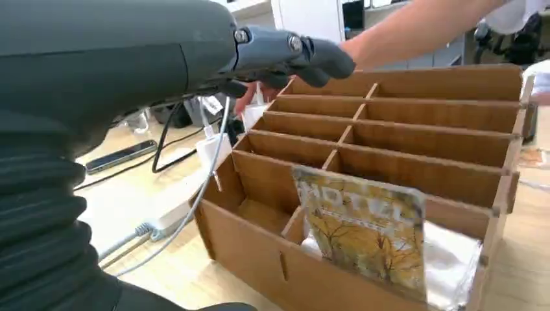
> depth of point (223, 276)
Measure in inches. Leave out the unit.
9.4
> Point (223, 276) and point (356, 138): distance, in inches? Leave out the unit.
6.3
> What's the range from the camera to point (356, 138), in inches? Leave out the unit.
8.5
